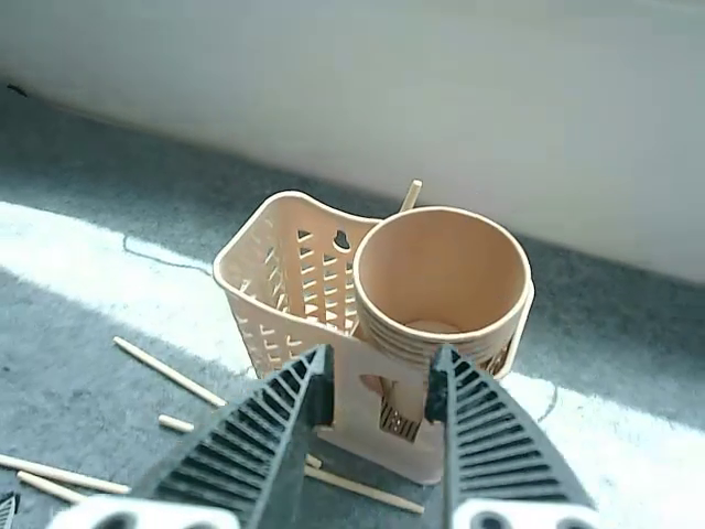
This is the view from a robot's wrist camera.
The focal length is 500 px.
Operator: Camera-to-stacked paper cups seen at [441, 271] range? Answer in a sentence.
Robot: It's 0.261 m away.
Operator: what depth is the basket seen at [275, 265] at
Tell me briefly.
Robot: Somewhere near 0.301 m.
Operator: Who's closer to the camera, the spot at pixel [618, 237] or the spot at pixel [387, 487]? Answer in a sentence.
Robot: The spot at pixel [387, 487] is closer to the camera.
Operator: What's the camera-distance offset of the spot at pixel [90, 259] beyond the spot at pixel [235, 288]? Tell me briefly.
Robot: 0.184 m more distance.
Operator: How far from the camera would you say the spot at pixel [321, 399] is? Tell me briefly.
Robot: 0.119 m from the camera.
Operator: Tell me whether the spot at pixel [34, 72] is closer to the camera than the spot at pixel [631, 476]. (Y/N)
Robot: N.
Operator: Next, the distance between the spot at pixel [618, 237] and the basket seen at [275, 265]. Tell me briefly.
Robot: Around 0.316 m.
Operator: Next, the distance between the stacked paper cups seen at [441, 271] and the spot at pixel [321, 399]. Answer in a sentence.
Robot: I get 0.153 m.
